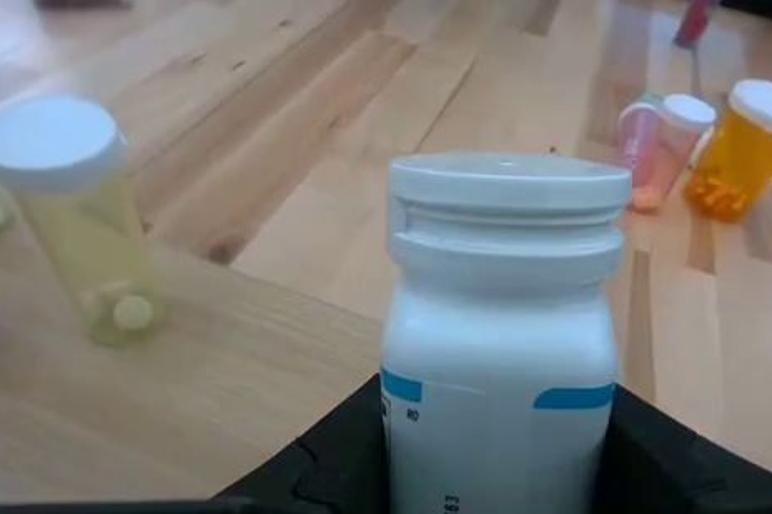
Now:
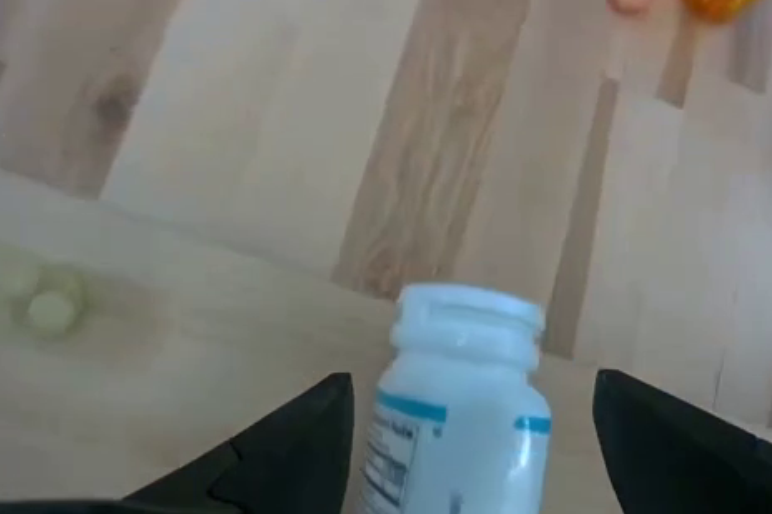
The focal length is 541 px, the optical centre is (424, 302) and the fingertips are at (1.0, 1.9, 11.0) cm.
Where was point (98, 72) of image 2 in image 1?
[218, 232]
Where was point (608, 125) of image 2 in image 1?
[646, 284]
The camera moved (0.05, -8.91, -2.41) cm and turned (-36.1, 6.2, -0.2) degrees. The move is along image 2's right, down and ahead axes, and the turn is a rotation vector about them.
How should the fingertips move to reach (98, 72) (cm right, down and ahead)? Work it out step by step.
In image 1: (218, 232)
Lens distortion: small
With the camera's turn undone = (218, 232) rotated by (36.1, -6.2, 0.2) degrees = (51, -234)
Disparity in y = -234 - 72 = -306 px
Pixels from centre = -234 - 302 = -536 px
Depth = (focal length × move down - pixels from centre × move ahead) / disparity = (541 × (-8.91) - (-536) × (-2.41)) / (-306) = (-4820.31 - 1291.76) / (-306) = -6112.07 / (-306) = 20.0 cm
Right of the camera ≈ -12.2 cm
Down from the camera ≈ -8.6 cm
From the fingertips = (right, down, depth) - fingertips = (-12.2, -8.6, 20.0) - (1.0, 1.9, 11.0) = (-13.2, -10.5, 9.0) cm
Between the fingers? no
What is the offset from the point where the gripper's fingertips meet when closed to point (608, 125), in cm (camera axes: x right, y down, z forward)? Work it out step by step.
In image 1: (646, 284)
Lens distortion: small
With the camera's turn undone = (646, 284) rotated by (36.1, -6.2, 0.2) degrees = (627, -109)
Disparity in y = -109 - 125 = -234 px
Pixels from centre = -109 - 302 = -411 px
Depth = (focal length × move down - pixels from centre × move ahead) / disparity = (541 × (-8.91) - (-411) × (-2.41)) / (-234) = (-4820.31 - 990.51) / (-234) = -5810.82 / (-234) = 24.8 cm
Right of the camera = (x - centre x) × depth / focal length = (608 - 424) × 24.8 / 541 = 8.4 cm
Down from the camera = (y - centre y) × depth / focal length = (125 - 302) × 24.8 / 541 = -8.1 cm
From the fingertips = (right, down, depth) - fingertips = (8.4, -8.1, 24.8) - (1.0, 1.9, 11.0) = (7.4, -10.0, 13.8) cm
Between the fingers? no
